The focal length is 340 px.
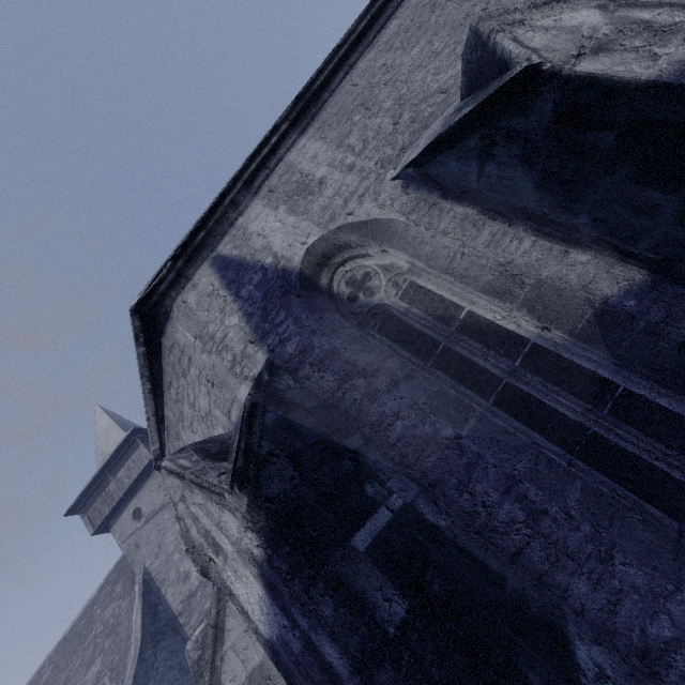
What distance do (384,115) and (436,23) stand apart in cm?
133

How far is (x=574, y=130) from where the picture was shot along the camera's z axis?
2004 mm

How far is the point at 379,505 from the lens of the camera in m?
2.11

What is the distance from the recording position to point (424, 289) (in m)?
3.24

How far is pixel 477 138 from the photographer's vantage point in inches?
96.6

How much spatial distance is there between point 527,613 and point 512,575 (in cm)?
21

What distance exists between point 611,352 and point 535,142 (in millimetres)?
1568

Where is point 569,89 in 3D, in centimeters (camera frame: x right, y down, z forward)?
(123, -136, 185)

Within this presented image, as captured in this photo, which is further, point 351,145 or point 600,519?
point 351,145

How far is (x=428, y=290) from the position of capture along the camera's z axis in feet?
10.6

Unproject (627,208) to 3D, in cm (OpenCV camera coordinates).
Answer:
(182, -86, 218)

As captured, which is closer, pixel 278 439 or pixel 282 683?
pixel 278 439

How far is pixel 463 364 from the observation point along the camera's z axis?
2.93 m

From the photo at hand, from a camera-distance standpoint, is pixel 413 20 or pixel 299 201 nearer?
pixel 299 201

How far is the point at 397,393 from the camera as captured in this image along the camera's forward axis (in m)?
2.76

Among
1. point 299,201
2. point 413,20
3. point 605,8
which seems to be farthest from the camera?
point 413,20

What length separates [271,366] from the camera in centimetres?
309

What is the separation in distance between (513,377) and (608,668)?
1.71 m

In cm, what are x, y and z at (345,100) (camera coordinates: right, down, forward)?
(3, -286, 404)

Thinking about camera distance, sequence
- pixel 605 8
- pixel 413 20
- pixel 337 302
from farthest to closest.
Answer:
pixel 413 20 → pixel 337 302 → pixel 605 8

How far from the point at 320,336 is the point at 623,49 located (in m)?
2.58

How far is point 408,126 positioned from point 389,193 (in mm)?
826

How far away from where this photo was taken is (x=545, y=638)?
175 cm
